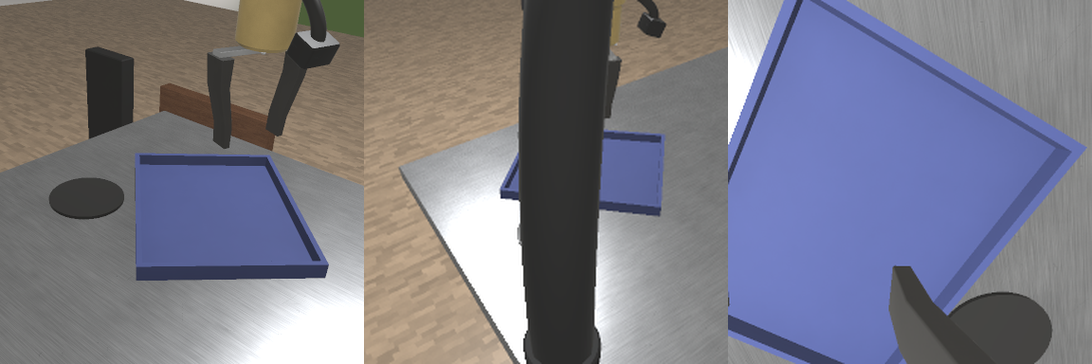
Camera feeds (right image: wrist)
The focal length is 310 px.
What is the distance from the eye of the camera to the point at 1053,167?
0.246m

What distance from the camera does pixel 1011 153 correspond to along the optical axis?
0.249 meters

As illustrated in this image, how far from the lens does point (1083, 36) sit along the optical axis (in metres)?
0.242

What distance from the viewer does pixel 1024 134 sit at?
0.248 metres

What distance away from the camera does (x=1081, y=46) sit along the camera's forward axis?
0.244 m

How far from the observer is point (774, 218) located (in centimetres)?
22.0

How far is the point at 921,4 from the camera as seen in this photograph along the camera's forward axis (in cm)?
21.3

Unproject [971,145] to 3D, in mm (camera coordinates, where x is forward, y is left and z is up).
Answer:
(241, -38, 23)

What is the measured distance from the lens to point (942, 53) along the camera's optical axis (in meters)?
0.224

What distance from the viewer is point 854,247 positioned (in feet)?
0.793
